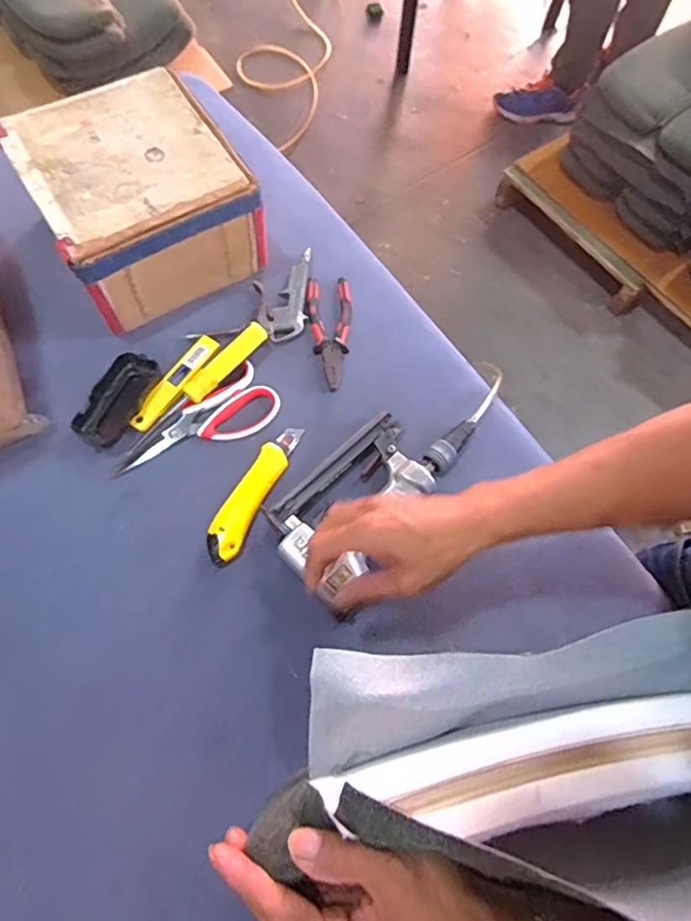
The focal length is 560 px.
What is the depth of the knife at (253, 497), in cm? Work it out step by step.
Edge pixels: (286, 429), (213, 562)
True size parallel to the image plane ≈ 16.1 cm
Size in the image = √((286 - 213)² + (562 - 429)²) = 152 px
Depth = focal length · true size / size in the image = 560 · 16.1 / 152 = 59.3 cm
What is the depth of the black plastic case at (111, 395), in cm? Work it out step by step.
Edge pixels: (144, 355), (87, 444)
True size parallel to the image plane ≈ 11.6 cm
Size in the image = √((144 - 87)² + (444 - 355)²) = 106 px
Depth = focal length · true size / size in the image = 560 · 11.6 / 106 = 61.3 cm
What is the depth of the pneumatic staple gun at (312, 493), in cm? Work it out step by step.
Edge pixels: (295, 574), (468, 419)
True size parallel to the image plane ≈ 24.0 cm
Size in the image = √((468 - 295)² + (574 - 419)²) = 232 px
Depth = focal length · true size / size in the image = 560 · 24.0 / 232 = 57.9 cm
